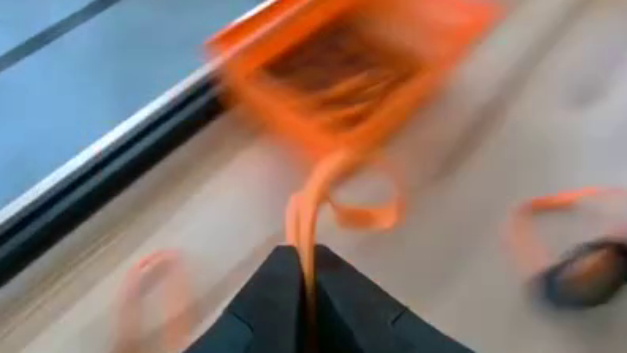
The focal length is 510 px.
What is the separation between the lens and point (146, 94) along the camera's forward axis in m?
1.529

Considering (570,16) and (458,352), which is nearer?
(458,352)

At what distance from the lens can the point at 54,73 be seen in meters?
1.561

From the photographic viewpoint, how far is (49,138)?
4.612ft

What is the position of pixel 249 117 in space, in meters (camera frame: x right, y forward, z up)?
(-0.043, 0.336, 0.039)

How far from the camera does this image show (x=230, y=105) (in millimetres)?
344

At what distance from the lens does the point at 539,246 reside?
297 millimetres

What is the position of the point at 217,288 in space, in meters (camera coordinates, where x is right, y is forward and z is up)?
(-0.051, 0.268, -0.060)

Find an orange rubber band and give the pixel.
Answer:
(306,217)

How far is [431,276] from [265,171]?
11.4cm

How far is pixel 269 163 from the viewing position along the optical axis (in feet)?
1.049

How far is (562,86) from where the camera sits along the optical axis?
0.375 m

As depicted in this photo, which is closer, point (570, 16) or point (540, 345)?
point (540, 345)

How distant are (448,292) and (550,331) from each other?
5.1cm

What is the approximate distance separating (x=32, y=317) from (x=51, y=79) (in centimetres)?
151.4

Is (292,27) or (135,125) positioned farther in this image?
(292,27)

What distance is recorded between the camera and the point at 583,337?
267 mm

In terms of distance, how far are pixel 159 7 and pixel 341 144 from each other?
5.673 feet
